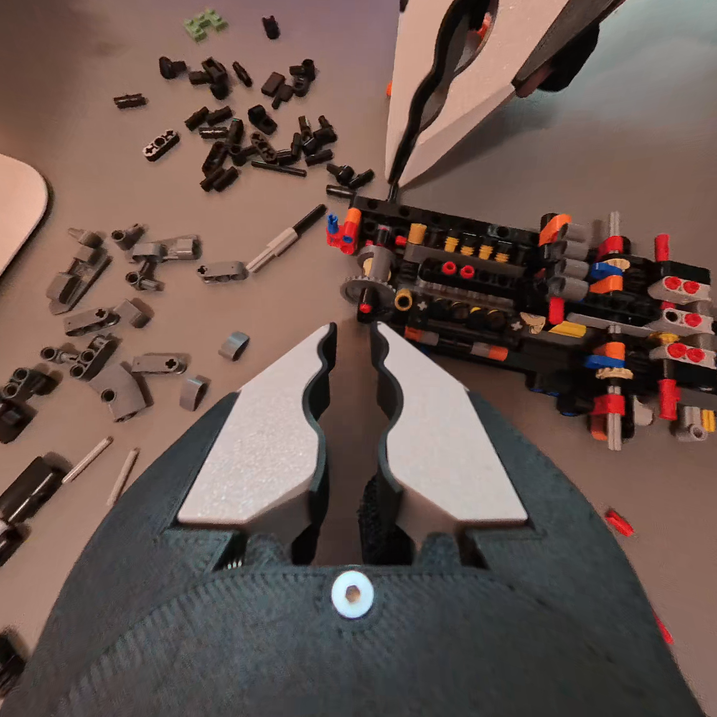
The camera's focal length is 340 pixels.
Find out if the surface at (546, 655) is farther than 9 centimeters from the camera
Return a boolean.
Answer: False
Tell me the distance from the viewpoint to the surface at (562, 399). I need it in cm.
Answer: About 16.0 centimeters
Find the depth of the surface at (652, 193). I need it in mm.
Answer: About 203 millimeters
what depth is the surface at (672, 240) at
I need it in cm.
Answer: About 19.5 centimeters
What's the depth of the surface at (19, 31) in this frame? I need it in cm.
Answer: About 21.6 centimeters
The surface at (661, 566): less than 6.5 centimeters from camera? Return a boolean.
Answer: False
